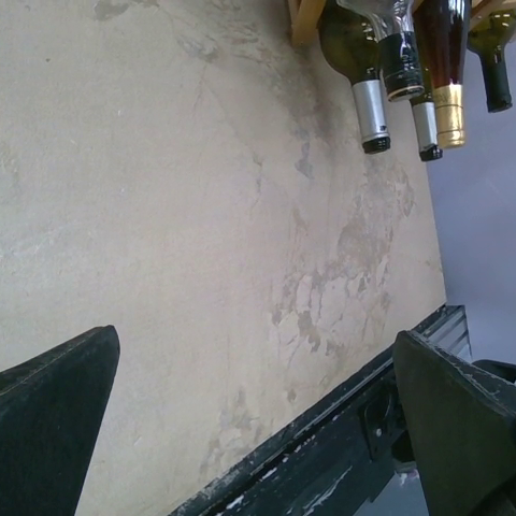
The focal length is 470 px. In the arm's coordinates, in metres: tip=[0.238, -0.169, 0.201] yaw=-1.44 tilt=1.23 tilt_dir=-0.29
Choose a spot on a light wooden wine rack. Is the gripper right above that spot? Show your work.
Light wooden wine rack: pixel (301, 24)
Where the gripper would land: (14, 342)
Gap right in the image: about 0.220 m
Gap up in the image: about 0.325 m
Image right, in the arm's axes = (cos(yaw), sin(yaw)) = (cos(-1.44), sin(-1.44)) = (0.130, -0.991)
Image up, in the arm's axes = (-sin(yaw), cos(yaw)) = (0.991, 0.130)
Move = gap right * image right + gap up * image up = 0.220 * (0.130, -0.991) + 0.325 * (0.991, 0.130) = (0.351, -0.176) m
Target = tip + move = (0.238, -0.169) + (0.351, -0.176) = (0.589, -0.345) m
Distance to move = sqrt(0.351^2 + (-0.176)^2) = 0.393 m
Lined up (within 0.02 m)? 0.393 >= 0.02, so no
